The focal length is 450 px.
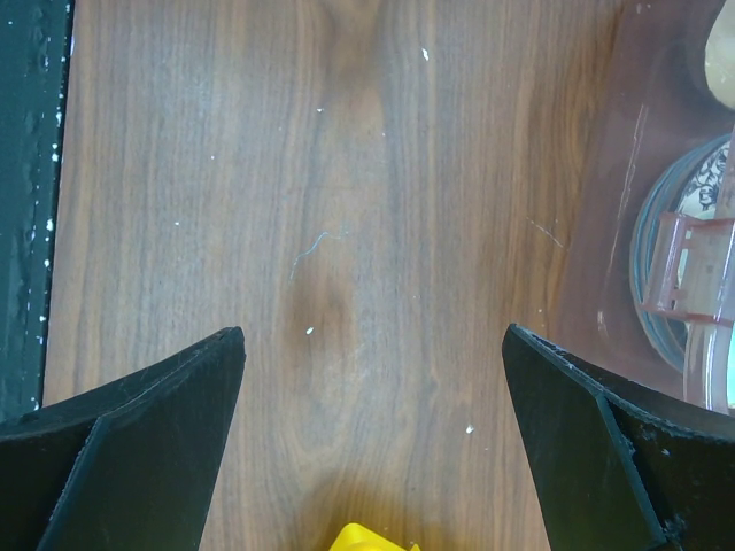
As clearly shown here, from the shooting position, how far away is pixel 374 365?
31.9 centimetres

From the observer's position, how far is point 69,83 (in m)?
0.276

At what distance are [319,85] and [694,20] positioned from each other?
1.036 ft

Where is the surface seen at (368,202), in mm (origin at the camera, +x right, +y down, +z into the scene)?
(-6, -56, 316)

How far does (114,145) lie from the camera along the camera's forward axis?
0.926ft

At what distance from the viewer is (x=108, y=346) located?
0.284 metres

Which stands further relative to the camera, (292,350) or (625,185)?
(625,185)

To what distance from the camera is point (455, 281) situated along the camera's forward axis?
331 mm

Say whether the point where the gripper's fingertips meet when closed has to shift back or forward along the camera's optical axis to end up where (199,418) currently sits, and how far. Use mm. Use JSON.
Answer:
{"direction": "back", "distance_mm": 38}

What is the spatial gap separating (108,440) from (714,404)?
0.712 ft

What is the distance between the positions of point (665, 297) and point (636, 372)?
19.8cm

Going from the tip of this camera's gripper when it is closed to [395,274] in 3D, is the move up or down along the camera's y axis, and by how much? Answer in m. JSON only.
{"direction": "up", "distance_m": 0.023}

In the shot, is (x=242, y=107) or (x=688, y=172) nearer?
(x=242, y=107)

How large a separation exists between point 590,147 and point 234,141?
10.53 inches

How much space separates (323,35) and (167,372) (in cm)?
28.1

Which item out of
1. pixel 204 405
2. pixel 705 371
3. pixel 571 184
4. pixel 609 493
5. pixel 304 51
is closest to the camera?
pixel 609 493

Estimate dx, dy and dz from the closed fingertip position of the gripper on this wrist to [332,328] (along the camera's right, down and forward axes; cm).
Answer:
(-2.9, 1.4, 16.3)

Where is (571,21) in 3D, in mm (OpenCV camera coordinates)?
(151, -203, 346)

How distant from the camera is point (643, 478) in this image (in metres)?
0.072

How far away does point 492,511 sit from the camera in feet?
1.115

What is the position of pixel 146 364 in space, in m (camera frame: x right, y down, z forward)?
(-0.148, 0.053, 0.289)

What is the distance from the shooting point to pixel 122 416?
7.9 cm

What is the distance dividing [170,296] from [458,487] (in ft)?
0.804

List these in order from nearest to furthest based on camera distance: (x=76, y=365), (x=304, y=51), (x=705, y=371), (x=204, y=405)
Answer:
(x=204, y=405), (x=705, y=371), (x=76, y=365), (x=304, y=51)

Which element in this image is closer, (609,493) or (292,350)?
(609,493)

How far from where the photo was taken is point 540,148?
1.124ft

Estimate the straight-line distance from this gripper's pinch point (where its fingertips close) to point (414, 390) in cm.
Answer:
18.8
